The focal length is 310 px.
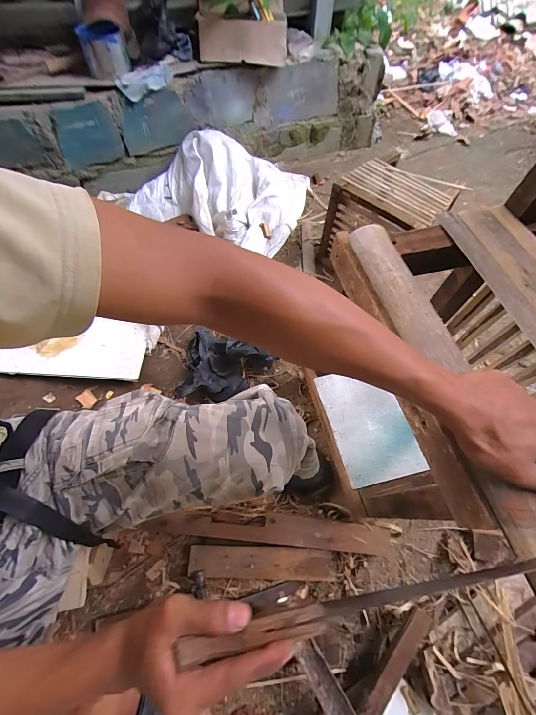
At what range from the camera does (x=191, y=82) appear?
1.199 meters

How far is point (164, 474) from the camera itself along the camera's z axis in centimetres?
37.7

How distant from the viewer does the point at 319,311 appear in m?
0.232

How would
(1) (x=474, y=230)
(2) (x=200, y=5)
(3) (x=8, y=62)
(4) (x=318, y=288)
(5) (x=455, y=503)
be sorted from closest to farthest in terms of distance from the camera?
(4) (x=318, y=288) → (5) (x=455, y=503) → (1) (x=474, y=230) → (3) (x=8, y=62) → (2) (x=200, y=5)

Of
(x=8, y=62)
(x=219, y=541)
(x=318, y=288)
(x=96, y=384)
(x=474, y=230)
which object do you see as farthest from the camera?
(x=8, y=62)

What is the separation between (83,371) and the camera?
0.965m

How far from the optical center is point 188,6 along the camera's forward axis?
1109 millimetres

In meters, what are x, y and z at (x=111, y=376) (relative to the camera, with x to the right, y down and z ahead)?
(-0.482, 0.058, 0.958)

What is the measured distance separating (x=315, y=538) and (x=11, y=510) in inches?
23.35

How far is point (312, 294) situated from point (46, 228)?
170mm

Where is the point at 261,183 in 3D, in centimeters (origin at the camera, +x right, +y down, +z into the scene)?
(-2.7, -70.9, 127.4)

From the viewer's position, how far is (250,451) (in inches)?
13.84

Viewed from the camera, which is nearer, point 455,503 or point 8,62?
point 455,503

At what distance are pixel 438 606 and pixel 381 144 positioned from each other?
6.602 feet

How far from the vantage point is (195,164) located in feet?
4.088

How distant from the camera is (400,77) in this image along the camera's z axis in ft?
6.173

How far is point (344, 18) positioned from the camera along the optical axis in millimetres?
1408

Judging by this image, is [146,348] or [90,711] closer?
[90,711]

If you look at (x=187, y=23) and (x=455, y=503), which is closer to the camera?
(x=455, y=503)

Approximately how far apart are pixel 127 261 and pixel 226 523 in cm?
69.3

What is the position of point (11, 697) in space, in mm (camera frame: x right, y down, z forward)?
(-201, 267, 245)

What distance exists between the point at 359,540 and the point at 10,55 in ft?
6.418

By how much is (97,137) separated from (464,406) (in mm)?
1524
